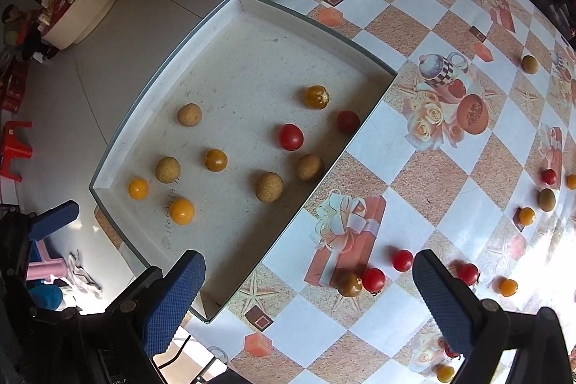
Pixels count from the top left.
Q: Which is closer: the shallow white tray, the brown fruit located at (351, 286)?
A: brown fruit
Q: To grasp the red tomato located at (290, 137), what opening width is needed in mm?
A: 22
Q: Along the viewing direction, how far away is the red tomato located at (290, 137) in mm?
A: 213
